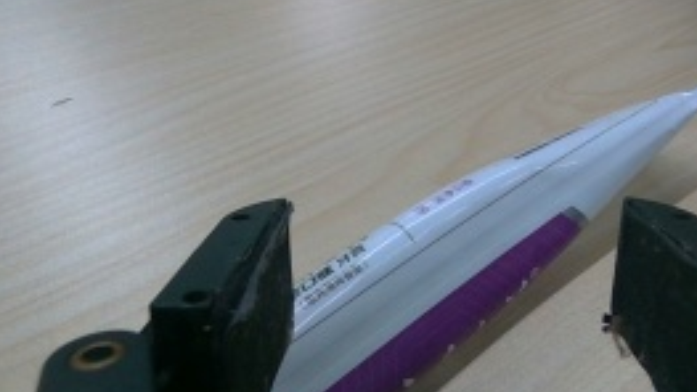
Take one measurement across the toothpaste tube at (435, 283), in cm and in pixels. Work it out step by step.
Real size ≈ 3.4 cm
Endpoints: (388, 223), (471, 329)
Size in the image = sqrt((471 - 388)^2 + (329 - 223)^2) = 135 px
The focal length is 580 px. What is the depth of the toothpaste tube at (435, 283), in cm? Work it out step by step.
Distance = focal length * real size / size in the image = 580 * 3.4 / 135 = 14.6 cm
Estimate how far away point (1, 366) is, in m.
0.15
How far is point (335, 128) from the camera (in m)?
0.23
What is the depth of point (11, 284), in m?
0.17
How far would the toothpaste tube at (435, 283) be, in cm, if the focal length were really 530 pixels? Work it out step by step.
Distance = focal length * real size / size in the image = 530 * 3.4 / 135 = 13.3 cm
